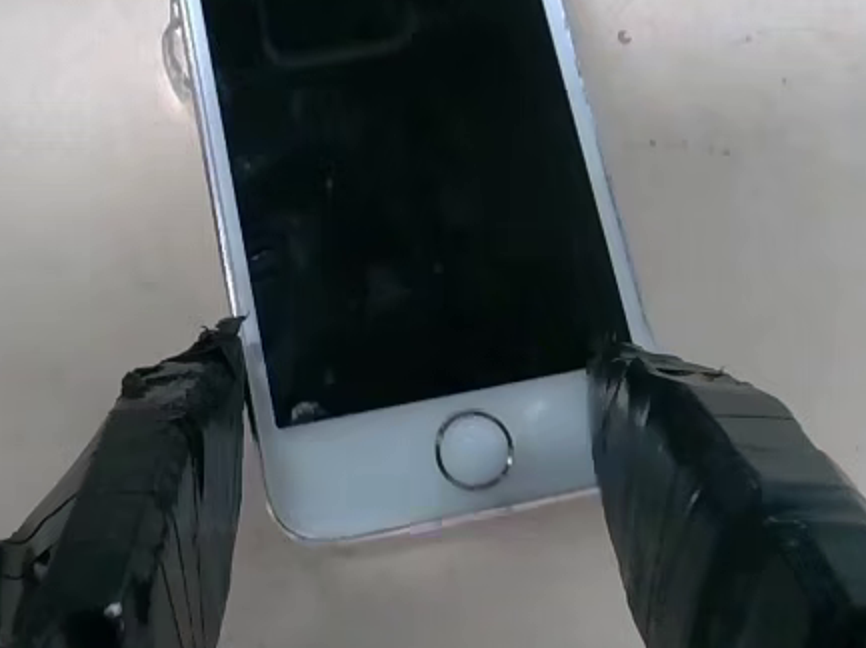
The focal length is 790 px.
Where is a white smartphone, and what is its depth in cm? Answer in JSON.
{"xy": [429, 265], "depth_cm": 10.9}
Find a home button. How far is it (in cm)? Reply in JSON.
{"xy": [473, 443], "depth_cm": 10.3}
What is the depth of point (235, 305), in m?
0.11
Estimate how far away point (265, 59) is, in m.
0.12
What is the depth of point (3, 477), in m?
0.12
